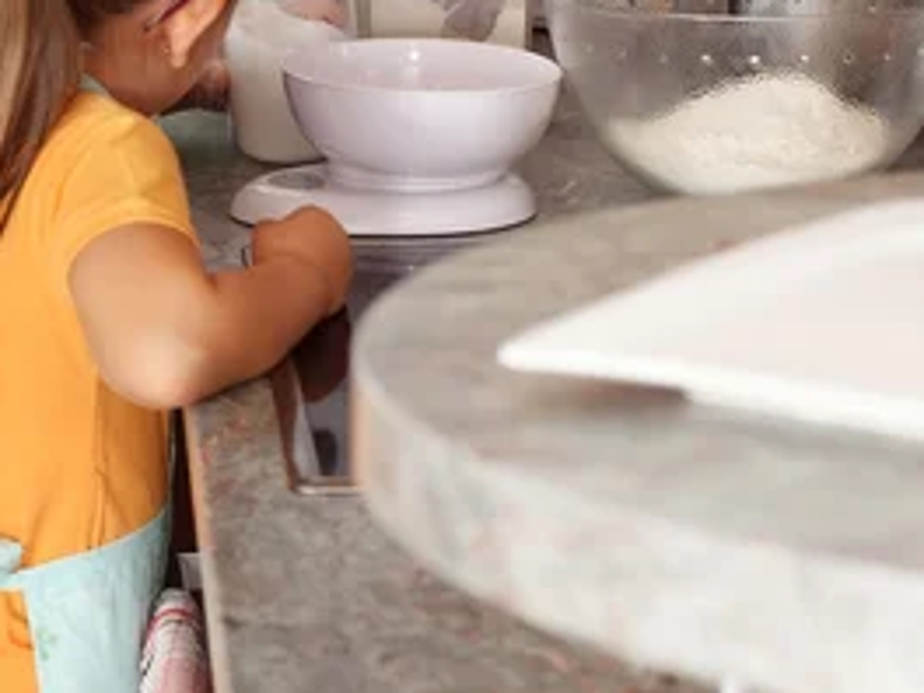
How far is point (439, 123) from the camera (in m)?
2.07
